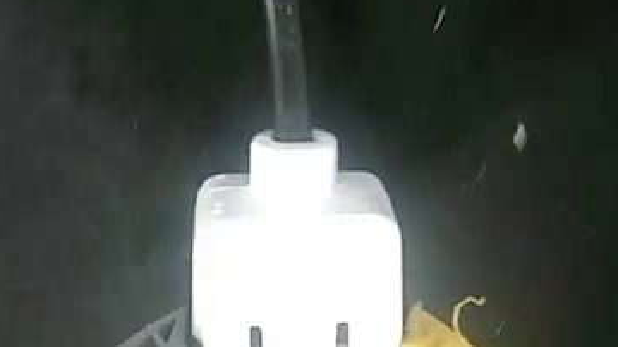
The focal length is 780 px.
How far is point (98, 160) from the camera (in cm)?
13.3
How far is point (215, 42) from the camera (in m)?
0.123
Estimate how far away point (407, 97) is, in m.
0.134
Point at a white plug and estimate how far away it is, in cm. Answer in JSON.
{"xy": [296, 246], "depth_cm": 11.1}
